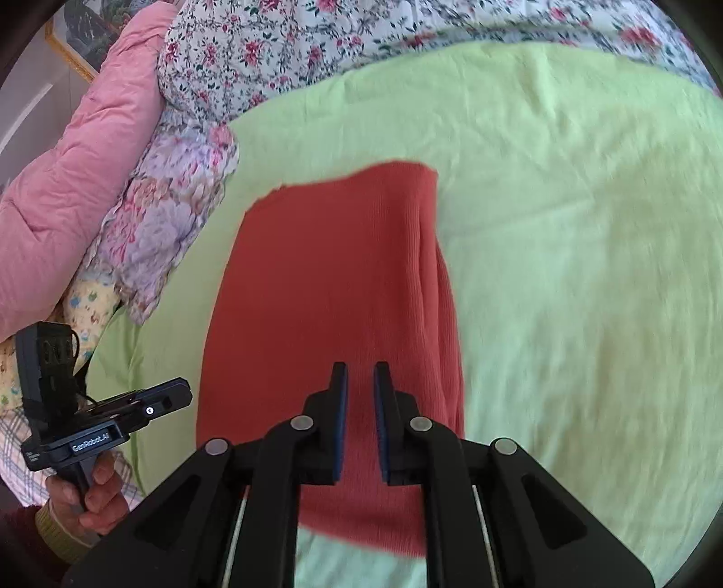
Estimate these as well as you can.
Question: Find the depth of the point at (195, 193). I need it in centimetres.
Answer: 47 cm

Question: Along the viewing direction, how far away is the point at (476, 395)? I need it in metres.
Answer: 0.15 m

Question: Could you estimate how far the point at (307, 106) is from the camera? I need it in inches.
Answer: 13 in

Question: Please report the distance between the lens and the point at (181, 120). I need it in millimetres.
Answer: 442 mm

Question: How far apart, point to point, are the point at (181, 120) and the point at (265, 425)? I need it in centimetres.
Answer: 66 cm

